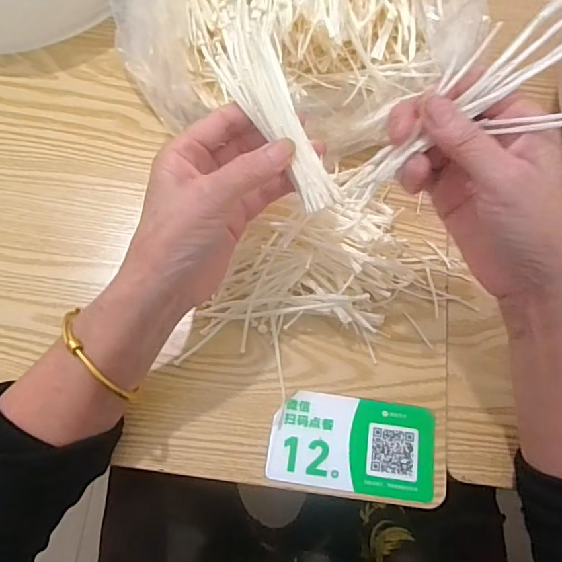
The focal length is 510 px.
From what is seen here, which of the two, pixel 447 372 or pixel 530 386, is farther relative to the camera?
pixel 447 372

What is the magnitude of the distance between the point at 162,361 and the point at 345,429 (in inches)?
5.27

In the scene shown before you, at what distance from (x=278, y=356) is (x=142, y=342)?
0.352 ft

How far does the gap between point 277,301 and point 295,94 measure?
158 millimetres

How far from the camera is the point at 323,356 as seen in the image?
1.186ft

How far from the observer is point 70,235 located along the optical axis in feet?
1.295

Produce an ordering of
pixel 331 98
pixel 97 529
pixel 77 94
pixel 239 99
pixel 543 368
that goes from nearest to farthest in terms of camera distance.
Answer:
pixel 543 368, pixel 239 99, pixel 331 98, pixel 77 94, pixel 97 529

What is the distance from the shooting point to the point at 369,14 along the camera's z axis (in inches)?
14.90

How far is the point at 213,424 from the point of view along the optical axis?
13.50 inches

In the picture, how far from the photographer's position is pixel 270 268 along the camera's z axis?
1.150 ft

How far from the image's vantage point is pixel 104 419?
11.55 inches

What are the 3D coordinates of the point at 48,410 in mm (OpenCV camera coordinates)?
(-126, 71, 276)

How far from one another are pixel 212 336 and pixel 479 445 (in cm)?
19.8

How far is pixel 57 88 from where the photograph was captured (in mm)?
445

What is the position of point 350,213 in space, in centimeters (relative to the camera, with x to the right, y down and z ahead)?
(4.7, -4.6, 34.7)

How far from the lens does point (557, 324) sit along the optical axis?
256 mm

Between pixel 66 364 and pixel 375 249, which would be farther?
pixel 375 249

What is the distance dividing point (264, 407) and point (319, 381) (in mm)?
42

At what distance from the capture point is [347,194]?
1.152 ft

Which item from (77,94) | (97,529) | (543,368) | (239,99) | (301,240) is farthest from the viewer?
(97,529)

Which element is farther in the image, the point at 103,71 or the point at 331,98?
the point at 103,71

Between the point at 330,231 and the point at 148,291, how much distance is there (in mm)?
132

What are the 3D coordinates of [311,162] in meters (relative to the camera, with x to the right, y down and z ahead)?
(0.018, -0.069, 0.296)
